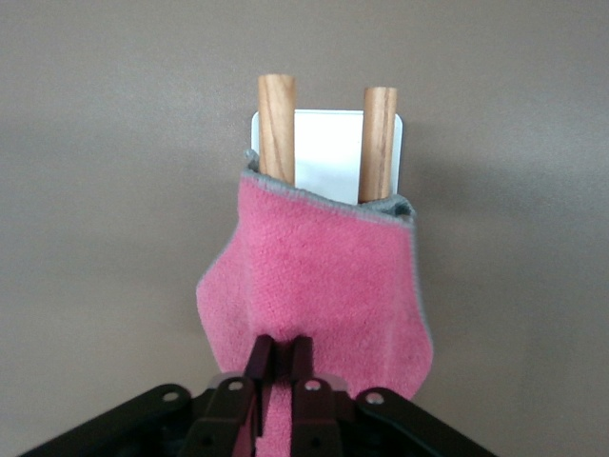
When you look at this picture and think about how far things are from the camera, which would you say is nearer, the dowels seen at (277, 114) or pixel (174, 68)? the dowels seen at (277, 114)
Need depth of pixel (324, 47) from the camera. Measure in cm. approx. 25.7 centimeters
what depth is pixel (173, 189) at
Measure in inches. approx. 11.2 inches
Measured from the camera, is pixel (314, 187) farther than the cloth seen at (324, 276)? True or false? true
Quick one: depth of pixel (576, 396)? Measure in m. approx. 0.300 meters
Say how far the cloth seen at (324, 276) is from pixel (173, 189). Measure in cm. approx. 17.6 centimeters
